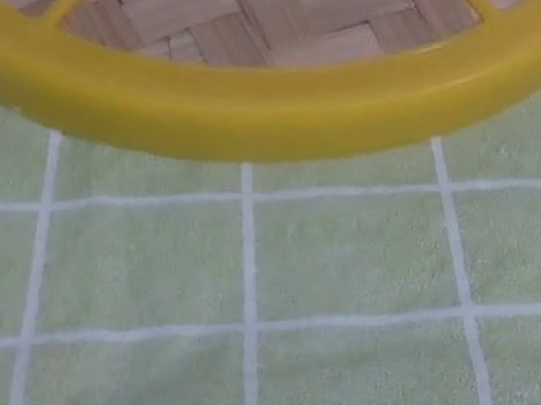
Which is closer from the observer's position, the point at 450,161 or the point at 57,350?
the point at 57,350

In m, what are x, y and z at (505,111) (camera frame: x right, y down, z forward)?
(0.061, -0.023, 0.310)

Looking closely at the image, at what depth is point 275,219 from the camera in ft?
0.937

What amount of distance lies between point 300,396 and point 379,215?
0.054 metres

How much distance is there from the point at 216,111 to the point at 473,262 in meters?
0.070

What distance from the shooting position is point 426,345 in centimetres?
25.9

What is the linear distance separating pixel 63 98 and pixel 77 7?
2.5 cm

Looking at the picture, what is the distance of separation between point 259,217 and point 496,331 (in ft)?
0.204

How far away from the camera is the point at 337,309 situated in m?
0.267

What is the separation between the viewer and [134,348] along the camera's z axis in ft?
0.857

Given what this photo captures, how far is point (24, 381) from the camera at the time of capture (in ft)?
0.840

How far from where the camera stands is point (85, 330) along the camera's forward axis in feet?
0.870

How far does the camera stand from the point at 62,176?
29.8cm

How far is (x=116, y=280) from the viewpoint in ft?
0.900

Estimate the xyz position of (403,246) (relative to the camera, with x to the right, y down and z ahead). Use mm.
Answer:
(31, 10, 279)

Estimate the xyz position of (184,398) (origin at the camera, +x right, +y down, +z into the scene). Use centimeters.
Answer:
(-1.7, 4.0, 25.1)

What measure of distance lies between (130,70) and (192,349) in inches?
2.94

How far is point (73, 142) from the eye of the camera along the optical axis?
12.04 inches

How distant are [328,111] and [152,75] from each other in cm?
4.4
